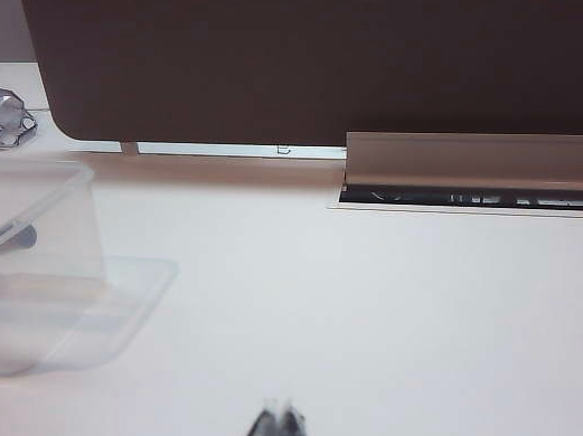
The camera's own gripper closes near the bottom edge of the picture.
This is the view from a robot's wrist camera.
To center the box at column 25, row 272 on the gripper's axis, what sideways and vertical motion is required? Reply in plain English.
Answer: Shift 19.8 centimetres left and 12.8 centimetres down.
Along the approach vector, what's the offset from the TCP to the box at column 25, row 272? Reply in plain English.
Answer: Approx. 21.5 centimetres.
